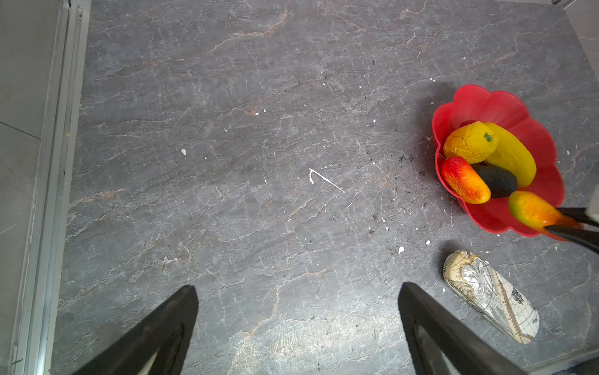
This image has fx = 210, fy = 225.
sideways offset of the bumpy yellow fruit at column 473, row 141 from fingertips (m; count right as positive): 0.281
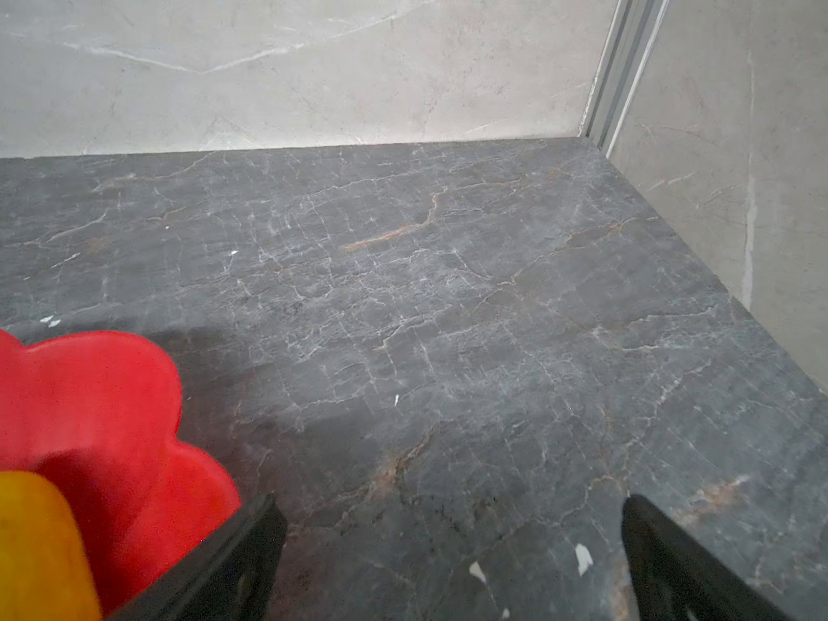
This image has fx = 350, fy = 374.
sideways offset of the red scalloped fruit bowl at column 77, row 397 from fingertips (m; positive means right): -0.168
